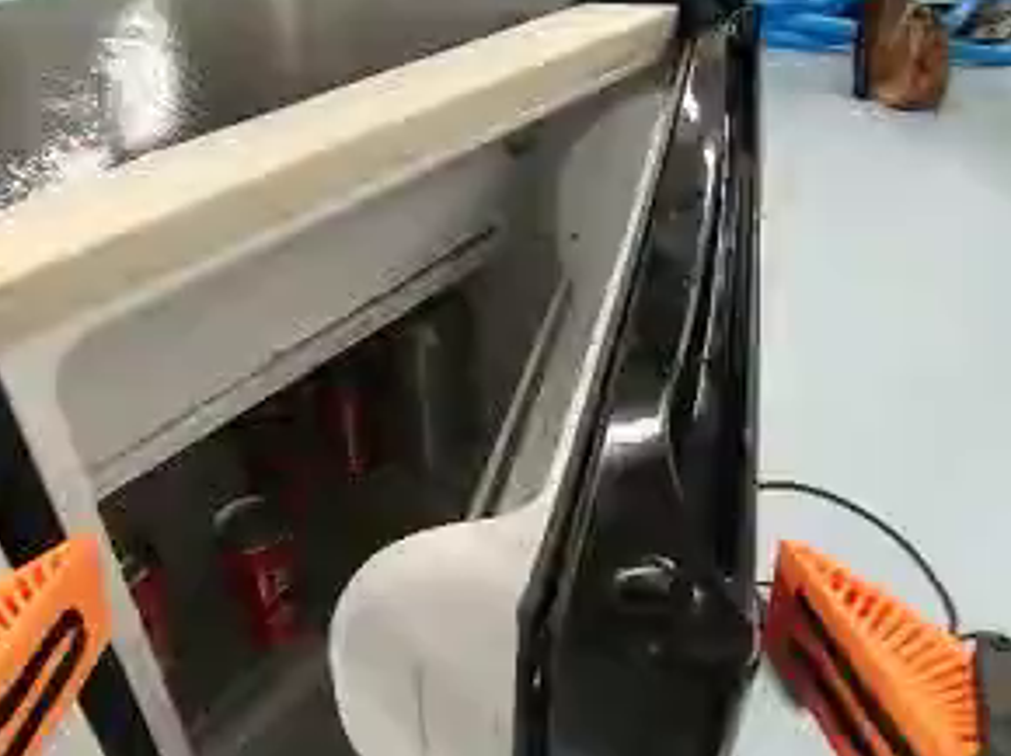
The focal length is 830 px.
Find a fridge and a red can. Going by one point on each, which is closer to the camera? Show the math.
Fridge: pixel (308, 276), depth ~ 44.0 cm
Red can: pixel (252, 538), depth ~ 56.6 cm
Depths: 44.0 < 56.6
Closer to the camera: fridge
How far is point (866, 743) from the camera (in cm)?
14.1
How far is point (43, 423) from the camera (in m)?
0.262
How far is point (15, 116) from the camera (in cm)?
34.4
